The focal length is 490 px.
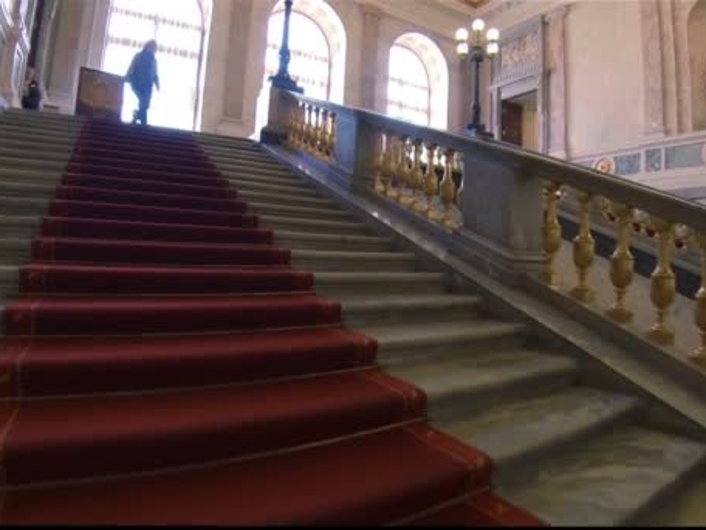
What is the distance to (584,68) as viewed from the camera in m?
11.0

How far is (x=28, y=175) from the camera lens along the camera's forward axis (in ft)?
11.9

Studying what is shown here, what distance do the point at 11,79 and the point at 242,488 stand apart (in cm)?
782

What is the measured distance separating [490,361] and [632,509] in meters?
1.00

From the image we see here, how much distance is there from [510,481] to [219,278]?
1661 millimetres

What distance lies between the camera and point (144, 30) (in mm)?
11371

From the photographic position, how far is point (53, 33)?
9879 mm

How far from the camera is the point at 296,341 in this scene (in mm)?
2084

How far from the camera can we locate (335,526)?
122 centimetres

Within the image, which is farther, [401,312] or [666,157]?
[666,157]

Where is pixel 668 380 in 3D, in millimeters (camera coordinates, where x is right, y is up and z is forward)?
(1385, -507, 2072)

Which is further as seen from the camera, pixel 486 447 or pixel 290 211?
pixel 290 211

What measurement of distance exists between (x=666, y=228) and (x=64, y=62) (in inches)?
436

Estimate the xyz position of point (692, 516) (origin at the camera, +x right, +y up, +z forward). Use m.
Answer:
(1.03, -0.77, 1.43)

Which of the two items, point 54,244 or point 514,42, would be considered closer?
point 54,244

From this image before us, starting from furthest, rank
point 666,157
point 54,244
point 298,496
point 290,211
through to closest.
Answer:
point 666,157 > point 290,211 > point 54,244 > point 298,496

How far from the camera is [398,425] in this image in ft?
5.70

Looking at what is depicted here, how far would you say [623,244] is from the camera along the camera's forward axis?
2.30 metres

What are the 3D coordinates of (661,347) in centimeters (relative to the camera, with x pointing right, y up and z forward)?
(140, -38, 214)

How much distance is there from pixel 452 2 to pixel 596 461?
15.1 meters

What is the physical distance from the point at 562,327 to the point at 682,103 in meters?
9.04

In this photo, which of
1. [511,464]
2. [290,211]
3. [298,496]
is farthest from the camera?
[290,211]

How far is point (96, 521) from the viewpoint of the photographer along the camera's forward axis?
3.83 ft
